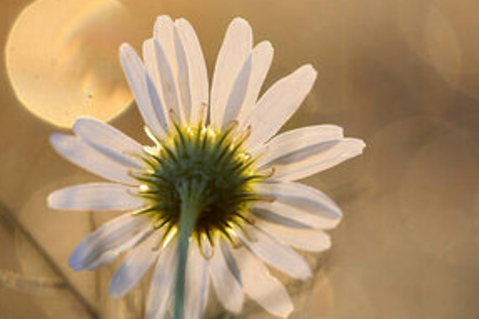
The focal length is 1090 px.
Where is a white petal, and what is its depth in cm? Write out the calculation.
Position in the image: (229, 67)
Edges: (214, 126), (242, 19)
Apparent span = √((242 − 214)² + (126 − 19)²) = 111 px
Physical span ≈ 1.1 cm
Depth = focal length × physical span / apparent span = 1090 × 1.1 / 111 = 10.8 cm
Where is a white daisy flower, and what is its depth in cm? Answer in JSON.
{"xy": [211, 169], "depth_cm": 10.8}
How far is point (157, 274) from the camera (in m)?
0.094
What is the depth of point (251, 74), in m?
0.106
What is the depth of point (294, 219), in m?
0.100
